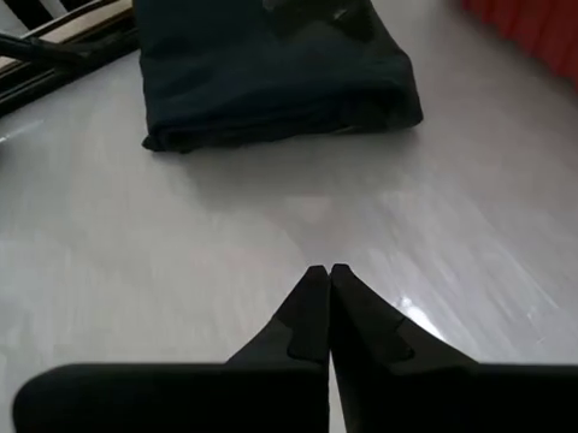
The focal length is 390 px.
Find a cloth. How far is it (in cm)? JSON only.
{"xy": [269, 70], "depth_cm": 36.1}
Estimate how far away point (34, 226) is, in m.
0.418
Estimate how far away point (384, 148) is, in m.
0.383
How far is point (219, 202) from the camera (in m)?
0.388
